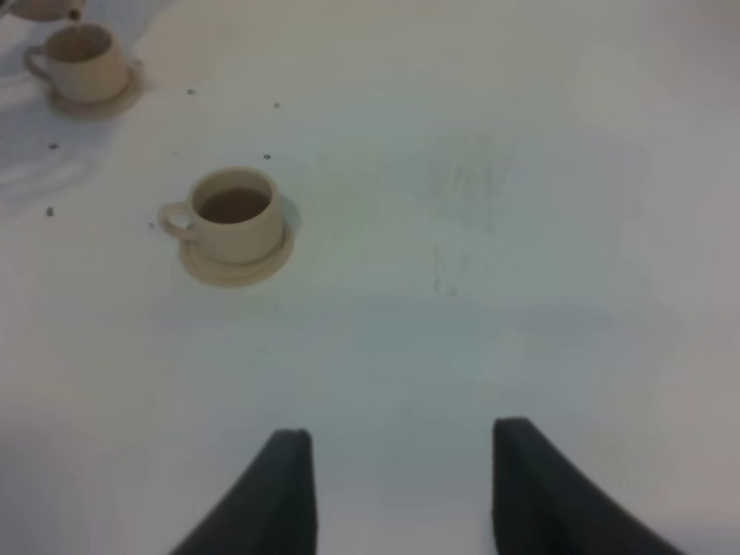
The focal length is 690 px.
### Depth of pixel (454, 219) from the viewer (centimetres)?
The depth is 47.7cm.

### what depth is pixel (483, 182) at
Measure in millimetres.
About 500mm.

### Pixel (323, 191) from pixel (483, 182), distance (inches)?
I get 4.5in.

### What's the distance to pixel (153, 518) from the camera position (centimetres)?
I'd estimate 34.8cm.

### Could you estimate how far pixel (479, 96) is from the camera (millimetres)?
566mm from the camera.

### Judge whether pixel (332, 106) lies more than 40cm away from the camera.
Yes

